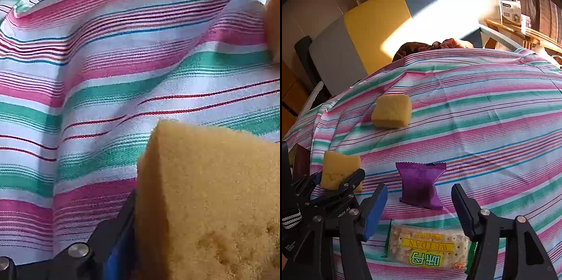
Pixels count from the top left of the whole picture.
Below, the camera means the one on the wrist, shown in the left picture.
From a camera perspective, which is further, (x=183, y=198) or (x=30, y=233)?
(x=30, y=233)

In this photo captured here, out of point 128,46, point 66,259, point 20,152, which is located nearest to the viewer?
point 66,259

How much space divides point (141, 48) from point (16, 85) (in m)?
0.092

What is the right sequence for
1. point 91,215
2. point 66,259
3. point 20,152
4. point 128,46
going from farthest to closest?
point 128,46 → point 20,152 → point 91,215 → point 66,259

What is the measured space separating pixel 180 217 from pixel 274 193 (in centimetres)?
3.5

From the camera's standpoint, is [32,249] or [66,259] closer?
[66,259]

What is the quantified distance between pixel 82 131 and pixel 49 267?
86 mm

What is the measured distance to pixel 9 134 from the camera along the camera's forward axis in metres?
0.162

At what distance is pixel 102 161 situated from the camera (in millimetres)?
137

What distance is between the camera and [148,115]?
142mm

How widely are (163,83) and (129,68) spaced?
3.4 centimetres

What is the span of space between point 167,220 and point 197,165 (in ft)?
0.070

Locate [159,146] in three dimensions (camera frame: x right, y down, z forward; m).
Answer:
(0.006, 0.002, 0.089)

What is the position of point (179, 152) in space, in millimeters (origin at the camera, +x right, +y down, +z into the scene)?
(12, 4, 90)

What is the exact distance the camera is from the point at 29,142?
16.7cm

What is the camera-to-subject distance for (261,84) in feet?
0.479

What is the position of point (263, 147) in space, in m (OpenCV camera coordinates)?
(0.044, 0.003, 0.096)

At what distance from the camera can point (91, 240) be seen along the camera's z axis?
0.088 meters

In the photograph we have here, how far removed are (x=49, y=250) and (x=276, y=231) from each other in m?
0.110

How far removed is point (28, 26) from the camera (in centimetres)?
22.8

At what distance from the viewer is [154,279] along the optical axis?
0.259 feet

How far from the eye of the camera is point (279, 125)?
0.132m

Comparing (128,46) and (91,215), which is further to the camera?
(128,46)
